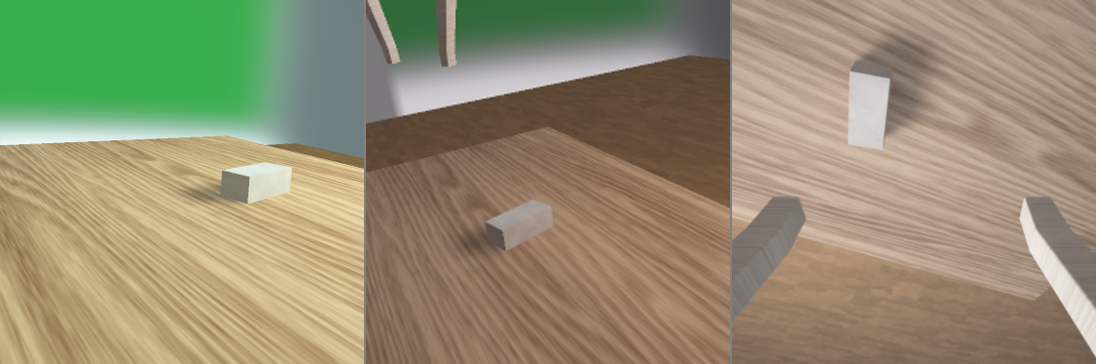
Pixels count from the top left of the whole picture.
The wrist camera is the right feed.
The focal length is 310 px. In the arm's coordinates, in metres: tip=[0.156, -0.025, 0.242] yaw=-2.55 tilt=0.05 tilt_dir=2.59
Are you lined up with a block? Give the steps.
Block: at (868, 105)
Where the gripper would land: (923, 41)
Gap right in the image ≈ -0.055 m
Gap up in the image ≈ -0.051 m
Image right, in the arm's axes = (cos(yaw), sin(yaw)) = (cos(-2.55), sin(-2.55)) = (-0.830, -0.558)
Image up, in the arm's axes = (-sin(yaw), cos(yaw)) = (0.558, -0.830)
Move = gap right * image right + gap up * image up = -0.055 * (-0.830, -0.558) + (-0.051) * (0.558, -0.830) = (0.017, 0.073) m
New position = tip + move = (0.156, -0.025) + (0.017, 0.073) = (0.173, 0.048) m
Distance to move = sqrt(0.017^2 + 0.073^2) = 0.075 m
Lined up (within 0.02 m)? 0.075 >= 0.02, so no
